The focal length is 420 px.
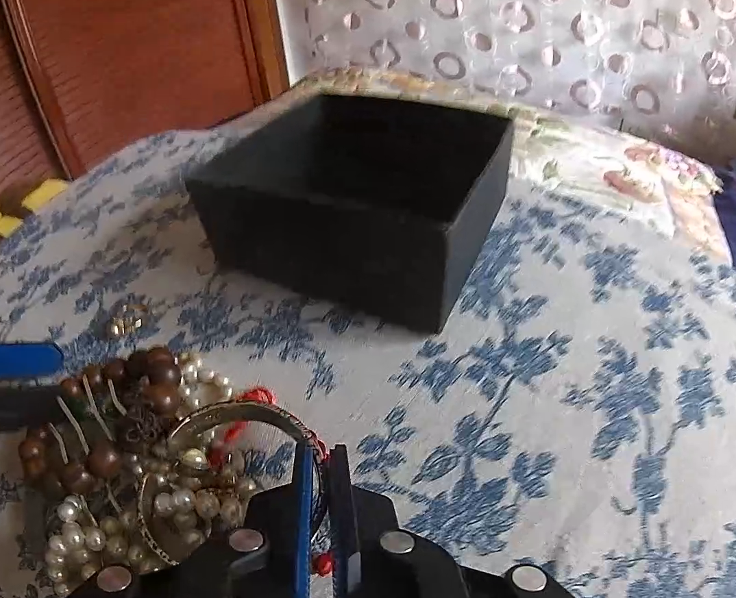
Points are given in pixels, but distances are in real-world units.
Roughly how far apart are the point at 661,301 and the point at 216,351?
0.756 ft

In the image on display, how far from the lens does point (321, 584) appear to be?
4.33 inches

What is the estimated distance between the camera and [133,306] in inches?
8.09

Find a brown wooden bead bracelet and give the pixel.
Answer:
[159,375]

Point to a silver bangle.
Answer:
[248,416]

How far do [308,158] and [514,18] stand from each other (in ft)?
6.13

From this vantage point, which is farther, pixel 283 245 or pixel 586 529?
pixel 283 245

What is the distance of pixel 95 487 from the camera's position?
114mm

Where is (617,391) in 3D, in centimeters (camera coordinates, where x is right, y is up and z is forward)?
(10.7, -3.5, 15.4)

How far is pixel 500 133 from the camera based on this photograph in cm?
21.6

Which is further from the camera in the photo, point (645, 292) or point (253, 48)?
point (253, 48)

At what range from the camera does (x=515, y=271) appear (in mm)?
207

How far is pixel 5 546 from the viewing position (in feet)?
0.35

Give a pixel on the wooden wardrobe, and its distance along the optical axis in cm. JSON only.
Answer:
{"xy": [83, 29], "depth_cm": 63.8}

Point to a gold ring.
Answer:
(127,322)

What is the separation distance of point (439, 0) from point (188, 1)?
1.22 metres

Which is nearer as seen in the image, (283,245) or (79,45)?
(283,245)

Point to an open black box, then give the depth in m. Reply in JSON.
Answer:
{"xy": [358, 213], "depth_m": 0.150}

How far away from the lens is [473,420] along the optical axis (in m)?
0.15

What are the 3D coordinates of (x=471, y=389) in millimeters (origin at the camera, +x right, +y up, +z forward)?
(41, -35, 160)

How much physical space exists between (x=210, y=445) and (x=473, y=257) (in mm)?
142

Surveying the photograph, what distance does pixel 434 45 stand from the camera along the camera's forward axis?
5.796 feet
